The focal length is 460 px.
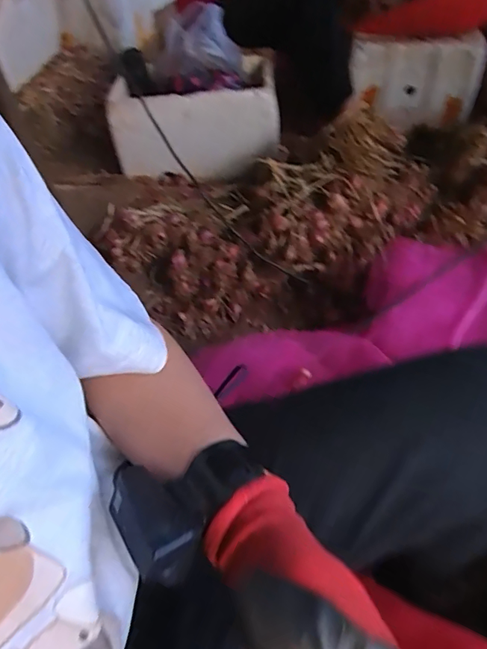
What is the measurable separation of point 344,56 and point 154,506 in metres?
1.471

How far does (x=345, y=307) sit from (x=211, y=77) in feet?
2.803

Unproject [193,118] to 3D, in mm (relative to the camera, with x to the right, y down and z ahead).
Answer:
(-148, -614, 1381)

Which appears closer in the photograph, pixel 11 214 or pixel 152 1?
pixel 11 214

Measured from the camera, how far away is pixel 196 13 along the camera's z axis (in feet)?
4.338

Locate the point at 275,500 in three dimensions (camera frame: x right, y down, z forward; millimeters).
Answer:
(18, 102, 268)

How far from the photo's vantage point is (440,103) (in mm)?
1529

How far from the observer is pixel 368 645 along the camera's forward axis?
0.202 m

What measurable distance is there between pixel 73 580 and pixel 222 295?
86.7cm

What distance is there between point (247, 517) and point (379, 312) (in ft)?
2.112

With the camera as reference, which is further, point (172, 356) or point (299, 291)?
point (299, 291)

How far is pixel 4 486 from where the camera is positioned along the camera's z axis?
0.702ft

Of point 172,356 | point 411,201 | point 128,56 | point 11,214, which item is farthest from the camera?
point 128,56

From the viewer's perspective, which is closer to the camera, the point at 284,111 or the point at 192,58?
the point at 192,58

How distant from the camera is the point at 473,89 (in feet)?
4.912

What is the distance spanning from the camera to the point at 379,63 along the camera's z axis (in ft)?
4.870

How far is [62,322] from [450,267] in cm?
78.7

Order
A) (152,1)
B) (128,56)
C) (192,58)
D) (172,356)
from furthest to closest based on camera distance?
1. (152,1)
2. (128,56)
3. (192,58)
4. (172,356)

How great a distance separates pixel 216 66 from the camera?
1.292m

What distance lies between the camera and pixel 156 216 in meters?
1.116

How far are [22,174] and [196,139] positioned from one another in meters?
1.263

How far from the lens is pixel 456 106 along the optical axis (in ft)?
4.957

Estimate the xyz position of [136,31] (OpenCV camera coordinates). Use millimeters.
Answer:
(-512, -1400, 2218)
